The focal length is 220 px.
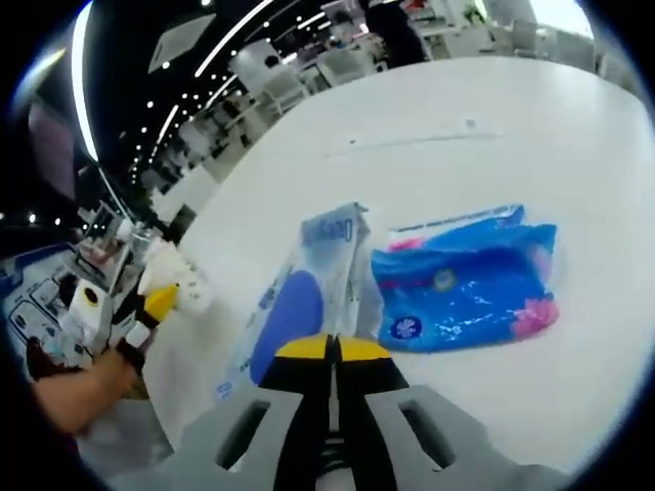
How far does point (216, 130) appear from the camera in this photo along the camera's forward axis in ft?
14.079

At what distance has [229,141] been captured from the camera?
447.5 centimetres

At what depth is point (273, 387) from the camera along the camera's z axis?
6.2 cm

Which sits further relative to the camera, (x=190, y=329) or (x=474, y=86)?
(x=474, y=86)

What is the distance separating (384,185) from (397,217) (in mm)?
56

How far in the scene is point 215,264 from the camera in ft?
1.108

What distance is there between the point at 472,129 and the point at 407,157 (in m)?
0.110

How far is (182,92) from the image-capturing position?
3.404m

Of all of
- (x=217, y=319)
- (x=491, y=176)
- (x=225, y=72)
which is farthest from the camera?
(x=225, y=72)

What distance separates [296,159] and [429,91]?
33.1cm

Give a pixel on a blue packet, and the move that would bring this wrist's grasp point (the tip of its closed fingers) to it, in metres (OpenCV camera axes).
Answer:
(467,286), offset (0.077, -0.025, -0.007)

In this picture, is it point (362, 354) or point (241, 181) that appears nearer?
point (362, 354)

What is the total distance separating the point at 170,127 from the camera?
12.007ft

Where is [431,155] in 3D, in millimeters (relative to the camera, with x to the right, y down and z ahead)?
(122, -105, 232)

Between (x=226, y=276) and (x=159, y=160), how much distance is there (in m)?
5.607

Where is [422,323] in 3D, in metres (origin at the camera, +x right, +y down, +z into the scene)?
(0.060, 0.055, 0.128)

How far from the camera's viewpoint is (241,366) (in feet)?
0.579

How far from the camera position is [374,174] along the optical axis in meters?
0.263
